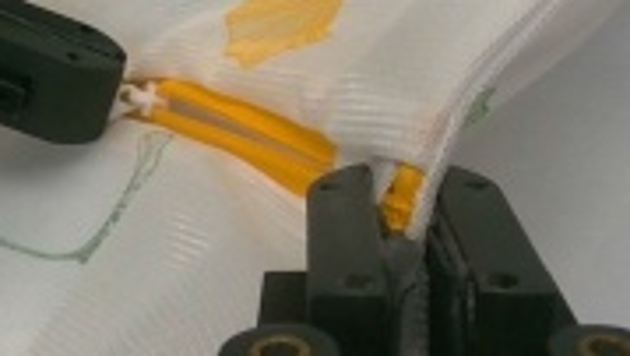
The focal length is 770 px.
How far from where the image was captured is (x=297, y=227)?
0.521 feet

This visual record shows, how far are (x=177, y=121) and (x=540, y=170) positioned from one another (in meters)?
0.085

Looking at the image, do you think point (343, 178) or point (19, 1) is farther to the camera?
point (19, 1)

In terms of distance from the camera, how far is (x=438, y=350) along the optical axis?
0.087 metres

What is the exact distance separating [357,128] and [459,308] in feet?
0.173

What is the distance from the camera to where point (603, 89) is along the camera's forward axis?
0.518ft

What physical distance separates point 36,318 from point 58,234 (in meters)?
0.021

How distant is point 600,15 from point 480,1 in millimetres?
29

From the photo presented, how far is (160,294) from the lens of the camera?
0.534ft

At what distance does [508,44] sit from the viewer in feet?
0.415

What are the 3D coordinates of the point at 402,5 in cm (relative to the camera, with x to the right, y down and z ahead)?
(1.9, -3.6, 16.2)

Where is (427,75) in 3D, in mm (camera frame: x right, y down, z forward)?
(19, -17, 127)

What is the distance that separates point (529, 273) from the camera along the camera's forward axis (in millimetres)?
78

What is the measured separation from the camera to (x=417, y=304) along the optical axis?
0.093 meters

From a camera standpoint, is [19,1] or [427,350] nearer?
[427,350]

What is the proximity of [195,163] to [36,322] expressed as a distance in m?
0.050

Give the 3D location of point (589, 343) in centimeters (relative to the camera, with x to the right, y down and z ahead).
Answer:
(2.5, 1.5, 7.0)

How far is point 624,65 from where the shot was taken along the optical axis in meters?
0.159

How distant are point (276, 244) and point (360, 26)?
1.98 inches

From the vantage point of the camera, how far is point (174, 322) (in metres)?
0.157
